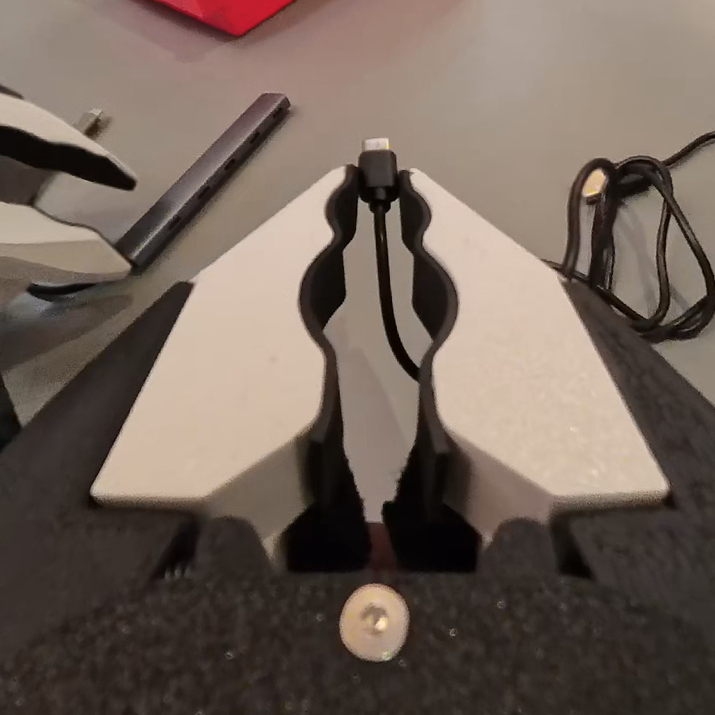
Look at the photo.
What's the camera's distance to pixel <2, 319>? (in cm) 27.0cm
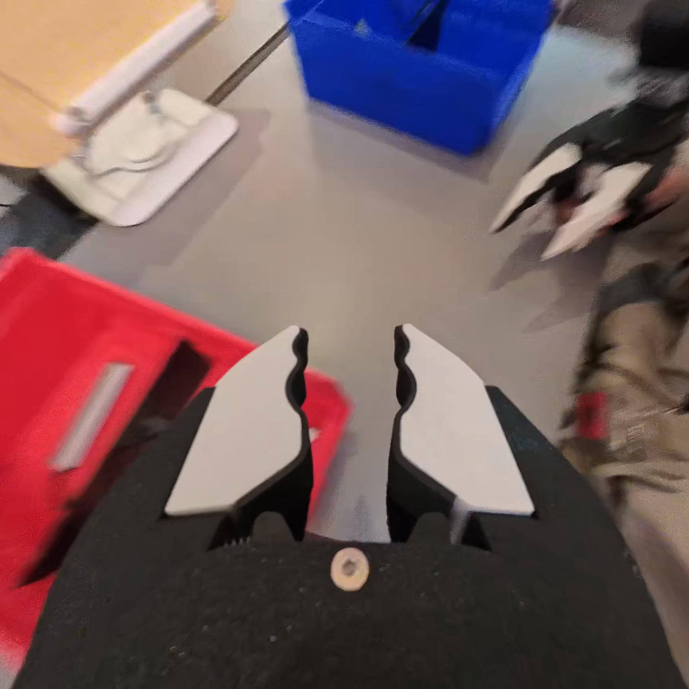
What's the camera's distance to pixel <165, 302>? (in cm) 36.2cm
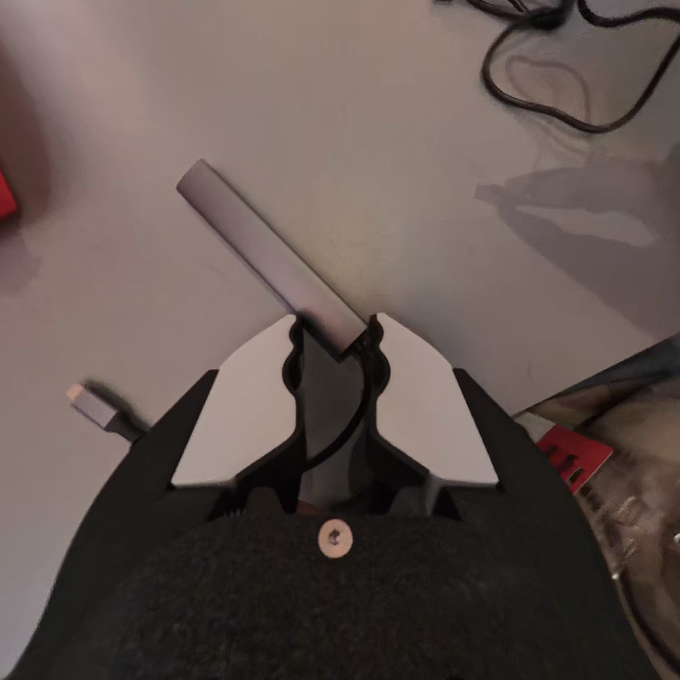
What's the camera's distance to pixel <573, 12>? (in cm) 16.3cm
